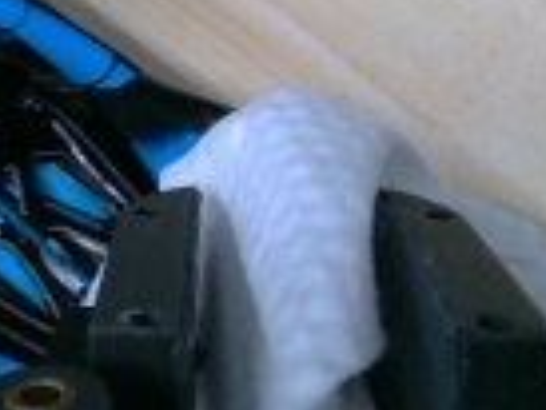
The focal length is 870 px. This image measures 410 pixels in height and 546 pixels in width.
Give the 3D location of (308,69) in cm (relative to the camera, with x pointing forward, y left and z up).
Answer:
(15.7, -0.6, 2.4)

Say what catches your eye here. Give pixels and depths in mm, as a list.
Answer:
- white wipe (292, 236): 90 mm

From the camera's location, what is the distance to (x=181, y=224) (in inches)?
3.45

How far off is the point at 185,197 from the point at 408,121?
6.1cm

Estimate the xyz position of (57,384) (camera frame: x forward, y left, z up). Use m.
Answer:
(0.065, 0.016, -0.014)

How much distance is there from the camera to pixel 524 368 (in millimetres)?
68

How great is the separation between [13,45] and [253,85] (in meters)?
0.045

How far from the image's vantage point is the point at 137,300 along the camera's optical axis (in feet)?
0.235

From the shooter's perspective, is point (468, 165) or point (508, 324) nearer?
point (508, 324)

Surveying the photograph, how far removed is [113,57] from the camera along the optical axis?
15.3cm

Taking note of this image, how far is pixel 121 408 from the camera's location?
6.7 cm

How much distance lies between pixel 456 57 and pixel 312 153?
0.194ft

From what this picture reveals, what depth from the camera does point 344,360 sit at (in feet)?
0.265

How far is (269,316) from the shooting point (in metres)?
0.086

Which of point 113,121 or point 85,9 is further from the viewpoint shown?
point 85,9

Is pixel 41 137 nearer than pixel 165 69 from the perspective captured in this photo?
Yes

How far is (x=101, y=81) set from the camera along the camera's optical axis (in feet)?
0.491

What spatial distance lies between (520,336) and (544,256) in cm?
6.1
